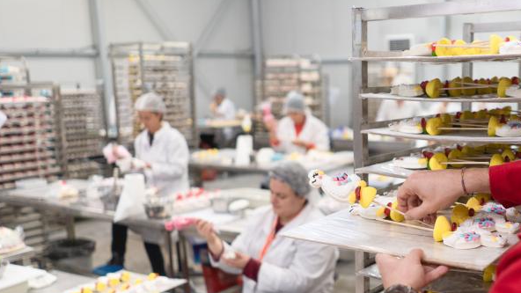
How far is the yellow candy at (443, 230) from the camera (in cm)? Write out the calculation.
Edges: (441, 215), (441, 242)
Actual span ≈ 6.8 cm
Span in pixels = 242 - 215 = 27 px
Focal length ≈ 620 px
Depth = focal length * actual span / span in pixels = 620 * 6.8 / 27 = 156.1 cm
